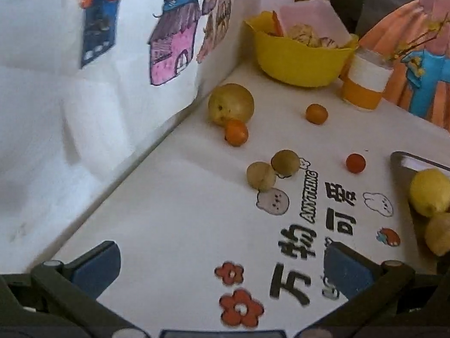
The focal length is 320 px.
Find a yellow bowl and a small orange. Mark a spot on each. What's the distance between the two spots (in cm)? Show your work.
Yellow bowl: pixel (285, 59), depth ≈ 50.5 cm
Small orange: pixel (235, 129), depth ≈ 35.1 cm
Difference in the image plane ≈ 16.5 cm
Depth difference = 50.5 - 35.1 = 15.4 cm
Straight-line distance = √(difference in the image plane² + depth difference²) = √(16.5² + 15.4²) = 22.6 cm
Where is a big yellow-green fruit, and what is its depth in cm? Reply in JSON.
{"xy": [431, 187], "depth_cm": 29.8}
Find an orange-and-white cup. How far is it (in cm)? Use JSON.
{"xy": [366, 78], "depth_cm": 51.1}
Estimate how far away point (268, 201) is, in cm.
29.5
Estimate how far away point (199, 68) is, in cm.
33.9
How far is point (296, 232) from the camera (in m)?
0.270
